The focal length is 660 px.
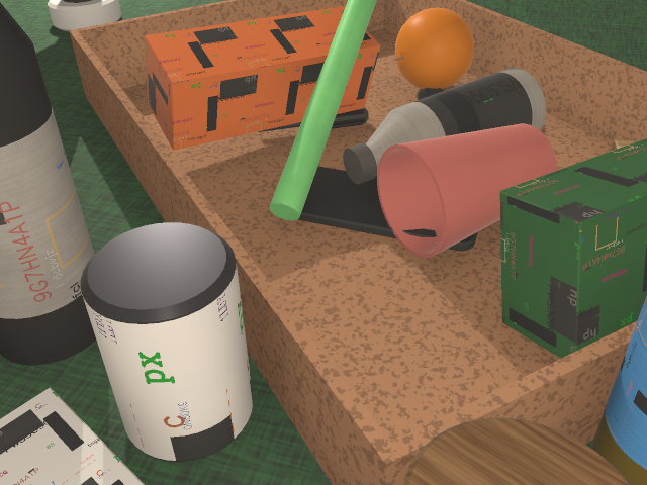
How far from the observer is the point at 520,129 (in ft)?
1.574

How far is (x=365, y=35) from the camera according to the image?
1.958 ft

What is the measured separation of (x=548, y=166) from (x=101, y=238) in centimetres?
34.2

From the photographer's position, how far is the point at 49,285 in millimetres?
377

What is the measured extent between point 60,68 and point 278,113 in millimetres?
365

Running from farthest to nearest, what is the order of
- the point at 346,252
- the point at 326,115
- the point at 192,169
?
the point at 192,169 > the point at 326,115 > the point at 346,252

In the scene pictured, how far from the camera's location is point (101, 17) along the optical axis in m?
0.898

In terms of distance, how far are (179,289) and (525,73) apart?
38.5 centimetres

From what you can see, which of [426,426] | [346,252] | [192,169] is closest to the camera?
[426,426]

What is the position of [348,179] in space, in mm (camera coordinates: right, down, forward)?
(21, -53, 555)

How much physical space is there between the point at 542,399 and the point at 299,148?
0.287 m

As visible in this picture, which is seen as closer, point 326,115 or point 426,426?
point 426,426

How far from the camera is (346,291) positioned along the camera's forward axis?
17.85 inches

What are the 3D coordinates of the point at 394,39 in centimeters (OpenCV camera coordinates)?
(9.0, -25.7, 83.6)

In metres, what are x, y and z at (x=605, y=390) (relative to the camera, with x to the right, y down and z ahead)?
(0.139, 0.073, 0.331)

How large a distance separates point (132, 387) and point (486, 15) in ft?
1.824

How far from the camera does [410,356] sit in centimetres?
40.5

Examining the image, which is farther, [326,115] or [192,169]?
[192,169]

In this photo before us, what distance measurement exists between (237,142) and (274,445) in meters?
0.344

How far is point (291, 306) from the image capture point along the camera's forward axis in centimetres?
44.2

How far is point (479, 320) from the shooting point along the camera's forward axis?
42.9 cm

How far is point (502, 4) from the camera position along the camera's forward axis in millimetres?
944
